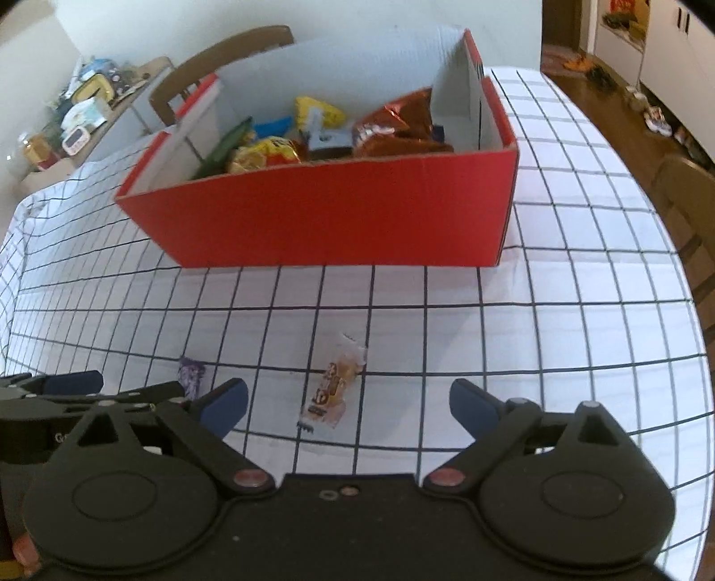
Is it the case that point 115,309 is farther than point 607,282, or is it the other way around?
point 115,309

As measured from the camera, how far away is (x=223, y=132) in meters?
0.315

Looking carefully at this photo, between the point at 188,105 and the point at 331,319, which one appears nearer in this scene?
the point at 331,319

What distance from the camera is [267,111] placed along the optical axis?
13.01 inches

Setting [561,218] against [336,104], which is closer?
[561,218]

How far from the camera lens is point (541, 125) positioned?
0.913ft

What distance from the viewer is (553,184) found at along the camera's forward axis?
0.240 metres

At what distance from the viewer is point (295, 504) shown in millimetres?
50

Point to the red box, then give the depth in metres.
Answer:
(339, 214), 0.187 metres

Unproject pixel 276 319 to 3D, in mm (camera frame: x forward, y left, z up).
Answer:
(240, 55, -12)

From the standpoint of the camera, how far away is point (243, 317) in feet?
0.817

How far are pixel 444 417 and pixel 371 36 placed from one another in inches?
13.04

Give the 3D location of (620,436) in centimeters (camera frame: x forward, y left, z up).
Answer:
(5.9, -6.9, -3.4)

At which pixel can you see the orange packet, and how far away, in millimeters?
(333, 389), 192 millimeters

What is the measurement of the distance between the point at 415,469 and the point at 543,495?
141mm

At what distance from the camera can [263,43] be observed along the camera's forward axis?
0.701 m

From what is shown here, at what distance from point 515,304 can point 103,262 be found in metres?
0.459

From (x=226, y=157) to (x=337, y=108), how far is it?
0.458 ft

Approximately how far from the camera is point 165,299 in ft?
0.918
